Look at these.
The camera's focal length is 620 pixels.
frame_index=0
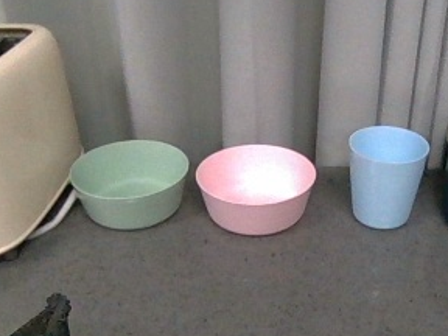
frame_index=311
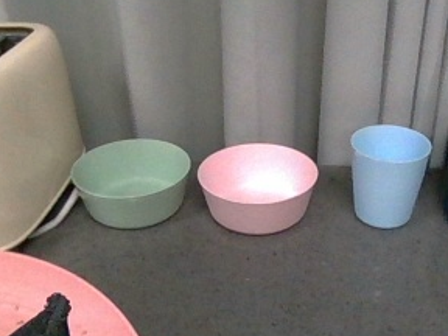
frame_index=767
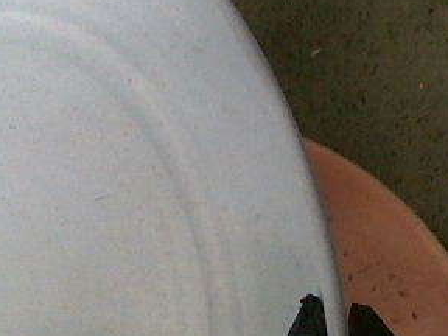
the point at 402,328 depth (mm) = 184
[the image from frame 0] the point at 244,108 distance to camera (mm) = 677
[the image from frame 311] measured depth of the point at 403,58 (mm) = 626
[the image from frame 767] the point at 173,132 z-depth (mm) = 129
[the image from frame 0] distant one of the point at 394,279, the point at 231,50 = point at 231,50
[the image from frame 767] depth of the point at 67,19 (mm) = 145
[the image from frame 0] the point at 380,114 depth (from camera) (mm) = 673
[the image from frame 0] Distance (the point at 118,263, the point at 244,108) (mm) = 222
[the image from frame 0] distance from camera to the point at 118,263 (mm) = 566
